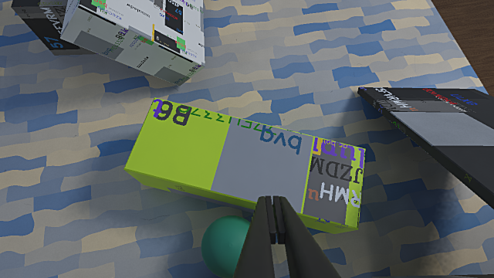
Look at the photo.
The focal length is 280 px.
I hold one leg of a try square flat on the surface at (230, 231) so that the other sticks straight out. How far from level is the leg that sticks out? About 65°
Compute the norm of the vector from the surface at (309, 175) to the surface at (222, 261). About 7.0 cm
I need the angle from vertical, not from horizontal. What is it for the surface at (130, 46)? About 0°
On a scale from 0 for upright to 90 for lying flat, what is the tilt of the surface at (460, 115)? About 50°
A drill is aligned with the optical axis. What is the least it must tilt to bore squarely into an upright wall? About 68°
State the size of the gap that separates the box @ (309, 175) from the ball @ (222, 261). About 0.7 cm
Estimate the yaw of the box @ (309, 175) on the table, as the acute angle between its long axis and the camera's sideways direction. About 14°
